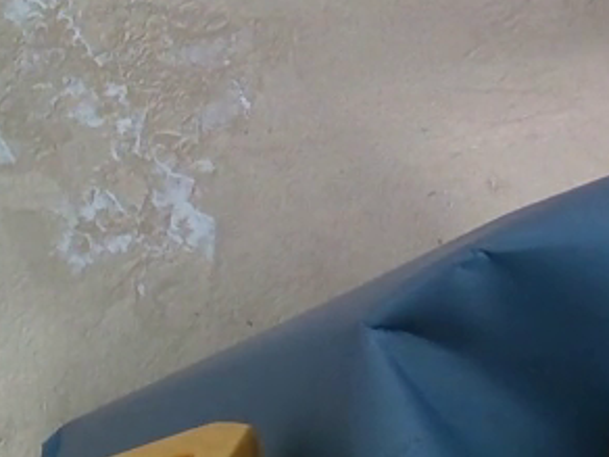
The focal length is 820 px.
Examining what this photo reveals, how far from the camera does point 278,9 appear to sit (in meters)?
0.265

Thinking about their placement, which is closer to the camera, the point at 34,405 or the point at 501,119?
the point at 34,405

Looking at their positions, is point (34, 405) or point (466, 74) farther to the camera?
point (466, 74)

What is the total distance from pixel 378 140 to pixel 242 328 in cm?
7.9

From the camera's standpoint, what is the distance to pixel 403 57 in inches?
11.21

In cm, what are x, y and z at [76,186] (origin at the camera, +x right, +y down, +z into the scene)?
(-5.9, -1.1, 22.4)

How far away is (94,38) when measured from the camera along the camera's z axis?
0.235 meters

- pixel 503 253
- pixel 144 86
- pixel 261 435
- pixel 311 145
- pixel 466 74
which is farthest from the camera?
pixel 466 74

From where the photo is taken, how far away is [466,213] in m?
0.281

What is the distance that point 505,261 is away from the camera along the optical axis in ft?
0.273

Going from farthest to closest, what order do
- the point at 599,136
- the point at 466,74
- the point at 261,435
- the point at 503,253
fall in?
the point at 599,136, the point at 466,74, the point at 261,435, the point at 503,253

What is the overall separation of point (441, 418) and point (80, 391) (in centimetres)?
14.4

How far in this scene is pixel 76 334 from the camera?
215mm

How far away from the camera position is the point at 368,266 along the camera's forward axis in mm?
258

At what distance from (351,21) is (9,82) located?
0.113 meters

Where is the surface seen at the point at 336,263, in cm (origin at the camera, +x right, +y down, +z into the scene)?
(1.0, 1.1, 25.3)

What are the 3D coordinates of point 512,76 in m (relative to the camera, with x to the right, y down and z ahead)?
(0.081, -0.059, 0.308)

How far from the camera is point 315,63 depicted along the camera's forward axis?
26.7 centimetres

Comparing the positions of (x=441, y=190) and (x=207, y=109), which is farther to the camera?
(x=441, y=190)

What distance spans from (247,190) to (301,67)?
0.048 metres

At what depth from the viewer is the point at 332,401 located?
3.62 inches

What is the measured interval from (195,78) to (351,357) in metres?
0.171
